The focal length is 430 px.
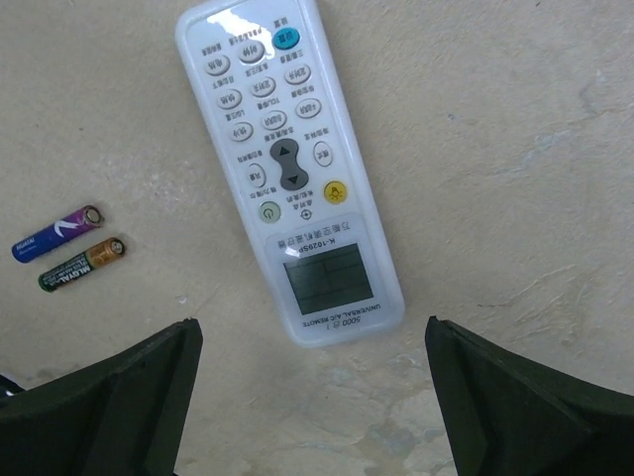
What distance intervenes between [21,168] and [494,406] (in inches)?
8.05

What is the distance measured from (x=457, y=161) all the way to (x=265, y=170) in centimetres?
7.4

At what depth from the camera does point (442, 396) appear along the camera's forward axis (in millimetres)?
131

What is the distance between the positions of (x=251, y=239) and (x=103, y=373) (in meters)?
0.08

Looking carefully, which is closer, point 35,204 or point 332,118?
point 332,118

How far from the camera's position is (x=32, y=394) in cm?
8.1

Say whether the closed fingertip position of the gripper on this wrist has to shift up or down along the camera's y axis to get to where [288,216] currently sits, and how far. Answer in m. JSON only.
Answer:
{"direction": "up", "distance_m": 0.036}

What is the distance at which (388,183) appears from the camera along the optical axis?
17.2cm

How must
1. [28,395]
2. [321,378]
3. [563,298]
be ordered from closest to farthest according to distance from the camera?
[28,395], [563,298], [321,378]

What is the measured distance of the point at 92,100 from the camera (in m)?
0.17

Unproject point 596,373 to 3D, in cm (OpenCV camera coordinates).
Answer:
(12.3, 5.9, 18.5)

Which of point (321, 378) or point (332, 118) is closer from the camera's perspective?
point (332, 118)

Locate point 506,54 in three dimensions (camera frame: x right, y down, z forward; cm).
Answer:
(6.8, -6.6, 15.4)

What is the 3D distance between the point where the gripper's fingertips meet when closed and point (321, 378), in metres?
0.07

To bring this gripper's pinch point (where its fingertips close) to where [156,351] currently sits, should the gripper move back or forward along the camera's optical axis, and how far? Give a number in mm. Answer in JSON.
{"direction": "back", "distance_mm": 40}

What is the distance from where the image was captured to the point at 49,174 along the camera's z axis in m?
0.19

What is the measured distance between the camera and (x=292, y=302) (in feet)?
0.55

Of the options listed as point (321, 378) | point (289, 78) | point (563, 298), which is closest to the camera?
point (289, 78)

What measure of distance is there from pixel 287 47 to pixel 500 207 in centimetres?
10.1

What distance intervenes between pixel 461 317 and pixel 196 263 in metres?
0.12

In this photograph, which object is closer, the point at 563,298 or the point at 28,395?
the point at 28,395

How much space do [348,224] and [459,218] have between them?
0.162ft

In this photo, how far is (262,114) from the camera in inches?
5.84

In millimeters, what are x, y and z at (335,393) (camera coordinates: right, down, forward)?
(9, 74, 203)

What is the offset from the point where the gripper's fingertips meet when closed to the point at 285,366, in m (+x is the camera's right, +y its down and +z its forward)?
(-0.014, 0.032, 0.054)

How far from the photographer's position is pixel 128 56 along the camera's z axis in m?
0.17

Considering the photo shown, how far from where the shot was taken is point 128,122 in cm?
17.6
